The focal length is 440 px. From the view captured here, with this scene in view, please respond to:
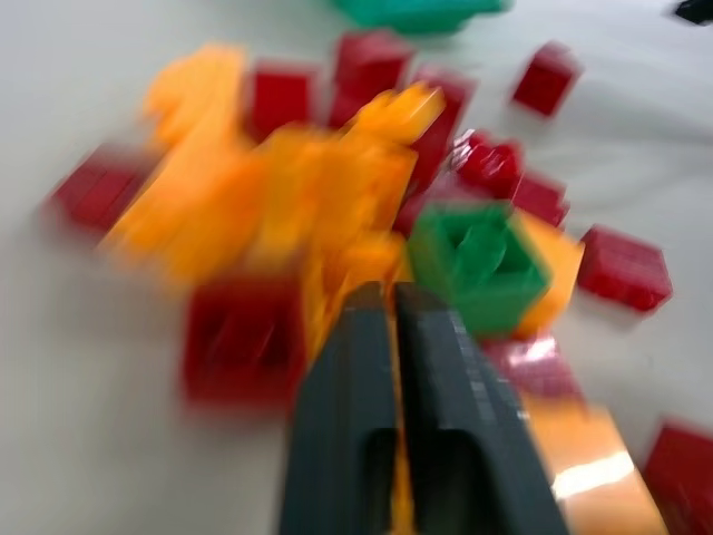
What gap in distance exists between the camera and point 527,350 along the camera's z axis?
0.458ft

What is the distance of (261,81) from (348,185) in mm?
76

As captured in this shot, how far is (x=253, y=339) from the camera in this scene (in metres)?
0.119

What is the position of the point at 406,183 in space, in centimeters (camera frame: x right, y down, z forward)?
(1.8, -3.1, 15.8)

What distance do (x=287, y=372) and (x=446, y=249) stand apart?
0.186 feet

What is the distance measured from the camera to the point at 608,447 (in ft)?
0.351

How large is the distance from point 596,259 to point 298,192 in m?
0.124

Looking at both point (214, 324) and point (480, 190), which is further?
point (480, 190)

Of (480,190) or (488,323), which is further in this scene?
(480,190)

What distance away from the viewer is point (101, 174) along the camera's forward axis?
0.509 ft

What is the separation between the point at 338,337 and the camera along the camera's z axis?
0.071m

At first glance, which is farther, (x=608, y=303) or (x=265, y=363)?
(x=608, y=303)

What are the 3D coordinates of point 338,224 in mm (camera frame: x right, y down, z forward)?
(-5, -13, 131)

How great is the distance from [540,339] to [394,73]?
0.136 m

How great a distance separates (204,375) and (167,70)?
136mm

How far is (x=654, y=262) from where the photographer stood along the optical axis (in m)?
0.178

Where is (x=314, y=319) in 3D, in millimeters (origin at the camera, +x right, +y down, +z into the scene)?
(-11, 14, 120)

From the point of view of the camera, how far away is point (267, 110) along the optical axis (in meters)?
0.175

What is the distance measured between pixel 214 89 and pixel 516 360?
144mm

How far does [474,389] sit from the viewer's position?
0.205 ft

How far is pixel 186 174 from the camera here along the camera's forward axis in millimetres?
130
